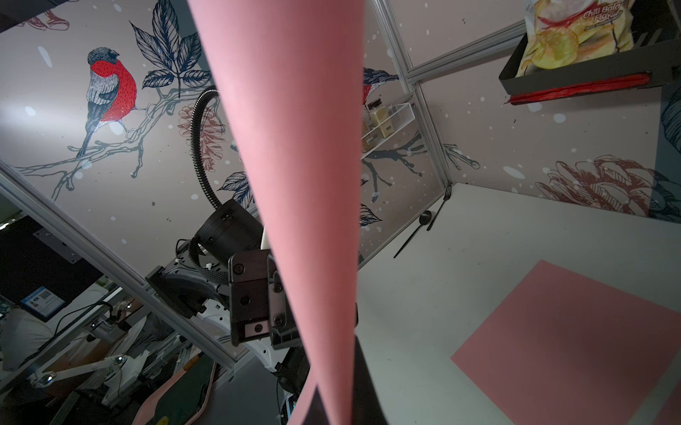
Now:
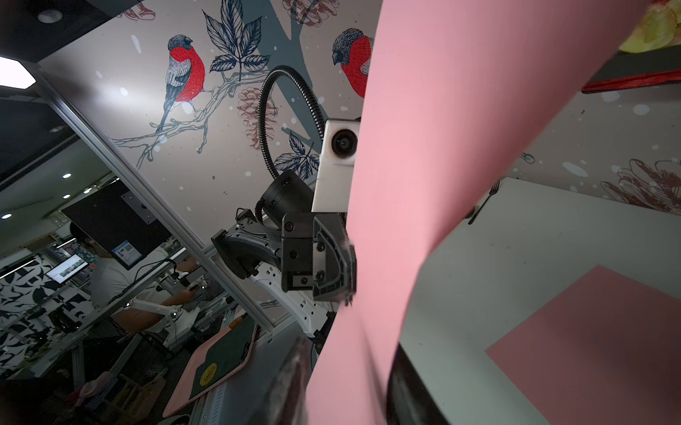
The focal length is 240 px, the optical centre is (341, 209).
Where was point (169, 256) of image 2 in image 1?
[103, 298]
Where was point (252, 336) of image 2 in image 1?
[211, 376]
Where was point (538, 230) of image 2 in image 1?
[488, 231]
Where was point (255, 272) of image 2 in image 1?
[203, 309]
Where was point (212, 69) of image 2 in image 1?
[145, 85]
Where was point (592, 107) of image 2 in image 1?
[521, 116]
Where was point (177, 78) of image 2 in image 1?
[101, 95]
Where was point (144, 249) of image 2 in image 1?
[68, 294]
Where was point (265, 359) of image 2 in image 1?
[226, 401]
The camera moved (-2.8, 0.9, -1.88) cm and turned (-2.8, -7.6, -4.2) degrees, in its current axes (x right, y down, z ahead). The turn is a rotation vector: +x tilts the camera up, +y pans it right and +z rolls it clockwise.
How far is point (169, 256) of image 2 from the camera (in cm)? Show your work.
Match in image 1: (103, 298)
Lens distortion: small
With the camera's turn undone = (103, 298) rotated by (2.8, 7.6, 4.2) degrees = (157, 262)
Parallax in x = 157 - 169 = -12 px
Pixels from centre = 157 - 341 = -184 px
Depth = (focal length * move right - pixels from centre * move ahead) / parallax = (240 * (-2.8) - (-184) * (-1.88)) / (-12) = (-672 - 345.92) / (-12) = -1017.92 / (-12) = 84.8 cm
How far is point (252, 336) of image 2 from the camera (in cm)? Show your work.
Match in image 1: (211, 376)
Lens distortion: small, but non-square pixels can throw off triangulation
Depth by eye: about 88.2 cm
